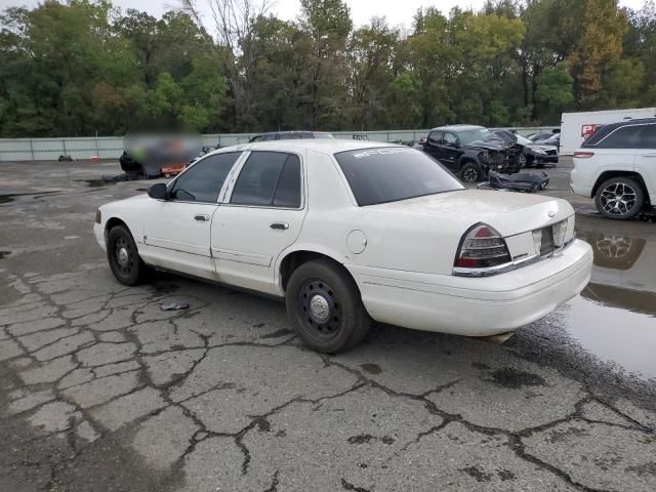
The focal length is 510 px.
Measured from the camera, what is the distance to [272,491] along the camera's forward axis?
2432 mm

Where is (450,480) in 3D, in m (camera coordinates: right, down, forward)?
(0.59, 1.13, 2.47)

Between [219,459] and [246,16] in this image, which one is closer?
[219,459]

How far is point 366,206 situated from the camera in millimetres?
3678

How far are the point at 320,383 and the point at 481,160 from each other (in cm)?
1271

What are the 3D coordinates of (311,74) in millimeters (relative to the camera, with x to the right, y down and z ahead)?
(-1548, -15717, 46719)

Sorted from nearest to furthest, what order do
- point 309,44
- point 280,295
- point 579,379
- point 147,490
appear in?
point 147,490
point 579,379
point 280,295
point 309,44

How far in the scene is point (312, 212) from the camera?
3848 mm

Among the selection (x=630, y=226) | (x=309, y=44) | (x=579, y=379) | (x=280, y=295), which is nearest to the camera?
(x=579, y=379)

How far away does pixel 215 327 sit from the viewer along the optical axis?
179 inches

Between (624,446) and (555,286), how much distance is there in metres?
1.07

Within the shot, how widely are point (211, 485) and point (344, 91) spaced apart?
49259 mm

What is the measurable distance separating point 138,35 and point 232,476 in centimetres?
5813

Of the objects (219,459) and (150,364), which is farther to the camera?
(150,364)

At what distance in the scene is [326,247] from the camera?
370 cm

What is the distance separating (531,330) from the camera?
14.1 feet

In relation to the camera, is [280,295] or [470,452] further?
[280,295]

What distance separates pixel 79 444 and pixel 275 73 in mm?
46939

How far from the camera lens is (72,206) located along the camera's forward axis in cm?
1279

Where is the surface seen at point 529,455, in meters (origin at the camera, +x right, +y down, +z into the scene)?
(1.04, 1.08, 2.64)

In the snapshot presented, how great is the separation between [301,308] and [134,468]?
1684mm

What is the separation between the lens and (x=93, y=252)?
770 cm

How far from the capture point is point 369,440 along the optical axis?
282 cm
